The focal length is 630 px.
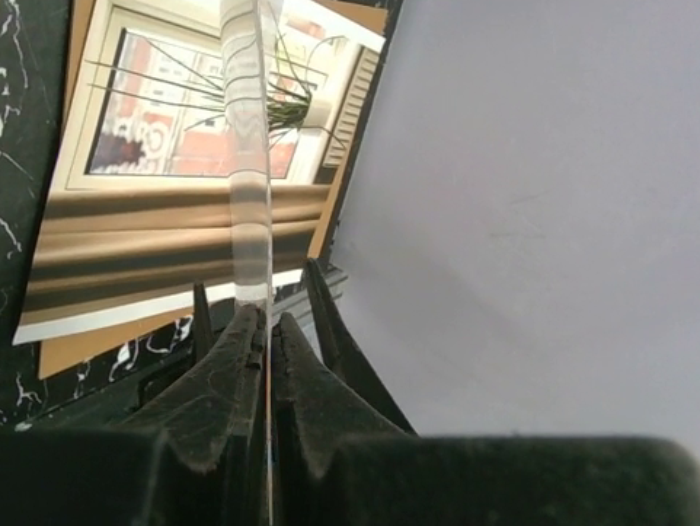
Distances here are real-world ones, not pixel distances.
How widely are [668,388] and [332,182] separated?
43.0 cm

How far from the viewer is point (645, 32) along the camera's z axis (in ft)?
2.141

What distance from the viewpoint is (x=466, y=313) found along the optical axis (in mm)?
819

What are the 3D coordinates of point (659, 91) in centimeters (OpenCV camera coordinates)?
(30.7, -17.2, 65.8)

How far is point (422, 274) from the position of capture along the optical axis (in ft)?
2.738

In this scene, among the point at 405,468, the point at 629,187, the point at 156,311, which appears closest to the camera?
the point at 405,468

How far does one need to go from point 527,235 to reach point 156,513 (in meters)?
0.754

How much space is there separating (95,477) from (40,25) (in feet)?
1.242

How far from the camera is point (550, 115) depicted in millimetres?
711

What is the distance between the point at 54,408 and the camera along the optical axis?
49.5 centimetres

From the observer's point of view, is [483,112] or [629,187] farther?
[483,112]

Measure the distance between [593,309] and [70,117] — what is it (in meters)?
0.594

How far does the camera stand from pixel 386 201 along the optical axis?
0.835 metres

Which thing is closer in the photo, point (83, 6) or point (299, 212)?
point (83, 6)

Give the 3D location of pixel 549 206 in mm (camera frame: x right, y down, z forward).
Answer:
(221, -65, 735)

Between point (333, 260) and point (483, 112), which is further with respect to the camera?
point (333, 260)

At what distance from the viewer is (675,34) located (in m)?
0.641

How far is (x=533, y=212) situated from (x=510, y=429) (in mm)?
282

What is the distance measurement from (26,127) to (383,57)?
45.7 cm

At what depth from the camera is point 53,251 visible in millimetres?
414

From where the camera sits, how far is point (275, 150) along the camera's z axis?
604 mm

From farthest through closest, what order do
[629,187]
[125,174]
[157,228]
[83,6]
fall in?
[629,187] → [157,228] → [125,174] → [83,6]

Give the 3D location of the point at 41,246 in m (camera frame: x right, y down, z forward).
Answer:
(-0.208, -0.011, 0.403)
